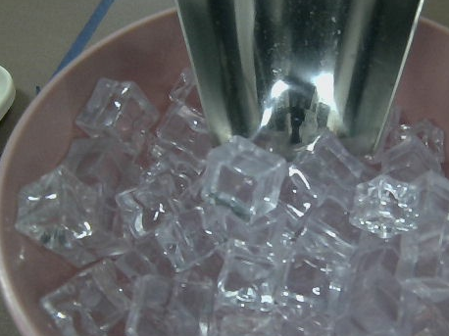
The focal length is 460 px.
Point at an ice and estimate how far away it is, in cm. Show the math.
Position in the image: (244, 174)
Edges: (208, 161), (277, 194)
Size in pixels = √((277 − 208)² + (194 − 161)²) = 76 px
Physical size ≈ 3.1 cm
Distance = focal length × physical size ÷ size in pixels = 460 × 3.1 ÷ 76 = 18.8 cm
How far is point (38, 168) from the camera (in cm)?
16.5
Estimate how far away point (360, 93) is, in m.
0.190
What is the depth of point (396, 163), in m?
0.205
